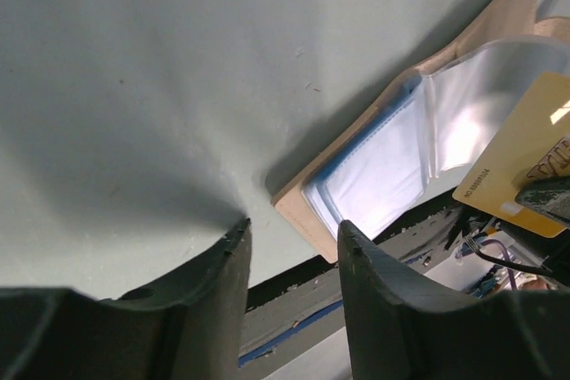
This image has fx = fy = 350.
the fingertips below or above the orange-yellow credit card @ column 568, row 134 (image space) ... below
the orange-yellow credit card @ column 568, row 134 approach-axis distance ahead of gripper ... 1 inch
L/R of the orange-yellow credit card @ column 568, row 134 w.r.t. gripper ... right
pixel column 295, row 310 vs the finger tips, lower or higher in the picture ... lower
